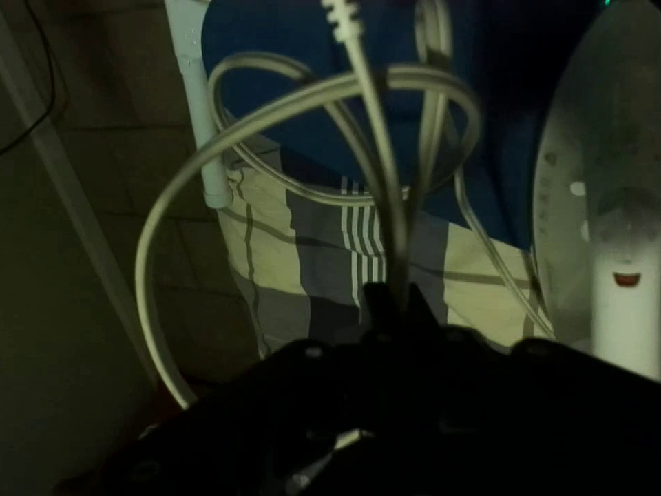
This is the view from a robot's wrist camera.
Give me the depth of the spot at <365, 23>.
about 355 millimetres
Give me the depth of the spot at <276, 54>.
about 392 millimetres
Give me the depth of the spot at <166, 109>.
about 1293 millimetres
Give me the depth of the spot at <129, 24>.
about 1187 millimetres
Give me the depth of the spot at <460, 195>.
about 404 millimetres
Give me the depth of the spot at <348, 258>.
about 497 millimetres
